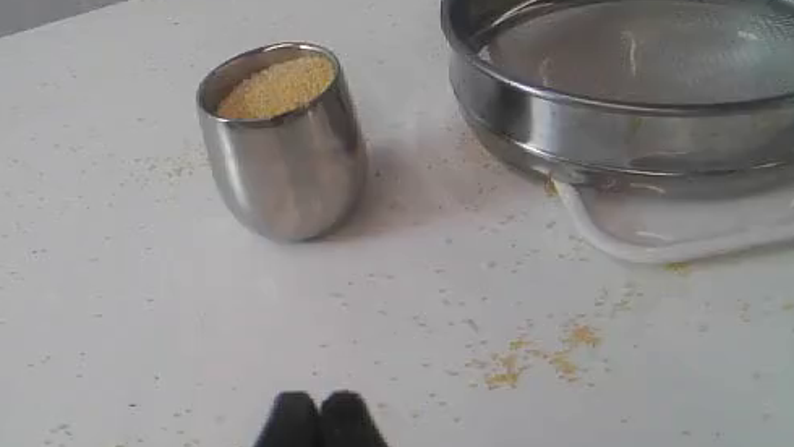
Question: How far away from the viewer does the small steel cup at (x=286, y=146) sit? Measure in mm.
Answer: 334 mm

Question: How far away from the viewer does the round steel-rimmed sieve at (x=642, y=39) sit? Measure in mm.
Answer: 451 mm

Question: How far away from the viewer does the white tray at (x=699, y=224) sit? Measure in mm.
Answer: 339 mm

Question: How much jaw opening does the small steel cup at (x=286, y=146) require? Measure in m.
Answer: 0.067 m

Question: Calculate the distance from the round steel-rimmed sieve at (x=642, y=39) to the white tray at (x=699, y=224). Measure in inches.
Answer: 6.1 in

